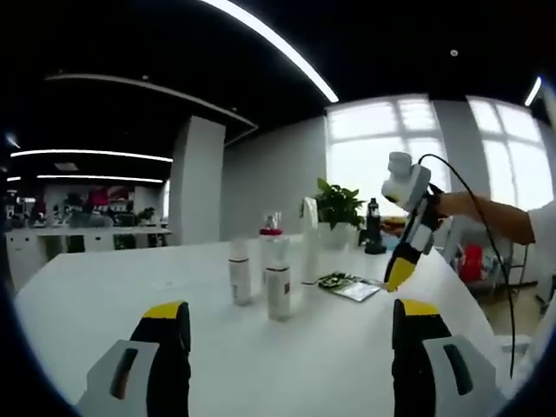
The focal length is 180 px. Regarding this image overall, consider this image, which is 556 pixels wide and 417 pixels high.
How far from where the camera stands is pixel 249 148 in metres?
3.359

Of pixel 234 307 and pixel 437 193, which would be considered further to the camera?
pixel 234 307

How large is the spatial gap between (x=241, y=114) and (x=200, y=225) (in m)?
1.956

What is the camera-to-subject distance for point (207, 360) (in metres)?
0.140

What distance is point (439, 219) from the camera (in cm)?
20.5

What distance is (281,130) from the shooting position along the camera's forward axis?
9.594 ft

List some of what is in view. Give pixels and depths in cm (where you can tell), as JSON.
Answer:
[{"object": "dark bottle", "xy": [373, 228], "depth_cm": 80.3}, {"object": "red band", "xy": [271, 232]}, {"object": "tall white tube", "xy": [309, 250], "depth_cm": 33.3}, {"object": "white round table", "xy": [130, 295]}, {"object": "potted plant", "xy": [339, 205], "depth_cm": 95.0}, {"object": "short white bottle", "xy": [240, 273], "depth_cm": 29.5}]

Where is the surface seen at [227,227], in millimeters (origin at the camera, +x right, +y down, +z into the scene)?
(-1242, 180, 3660)

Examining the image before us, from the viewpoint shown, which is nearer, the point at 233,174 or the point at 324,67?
the point at 324,67

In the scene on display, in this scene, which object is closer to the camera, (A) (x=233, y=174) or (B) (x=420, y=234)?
(B) (x=420, y=234)

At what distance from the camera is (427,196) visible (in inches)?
8.29

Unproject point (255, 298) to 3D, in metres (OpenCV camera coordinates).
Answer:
(-0.060, 0.154, 0.327)

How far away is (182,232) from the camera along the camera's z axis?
2.354 metres

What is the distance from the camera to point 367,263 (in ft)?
1.855

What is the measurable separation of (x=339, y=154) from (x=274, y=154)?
1.139 metres

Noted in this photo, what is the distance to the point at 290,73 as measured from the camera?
1931 millimetres

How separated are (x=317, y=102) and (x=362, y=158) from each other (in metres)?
1.239

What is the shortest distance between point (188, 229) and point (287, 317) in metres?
2.613
